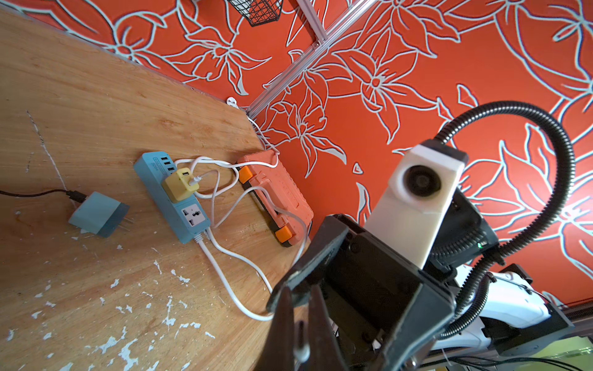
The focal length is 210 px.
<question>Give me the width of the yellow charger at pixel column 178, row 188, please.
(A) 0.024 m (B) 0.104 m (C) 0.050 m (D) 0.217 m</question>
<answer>C</answer>
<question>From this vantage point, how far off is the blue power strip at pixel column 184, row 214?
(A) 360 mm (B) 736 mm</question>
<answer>A</answer>
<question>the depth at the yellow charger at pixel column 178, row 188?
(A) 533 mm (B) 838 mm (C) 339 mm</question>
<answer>C</answer>
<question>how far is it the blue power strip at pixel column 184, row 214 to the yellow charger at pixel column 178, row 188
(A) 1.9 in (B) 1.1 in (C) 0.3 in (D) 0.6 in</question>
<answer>A</answer>
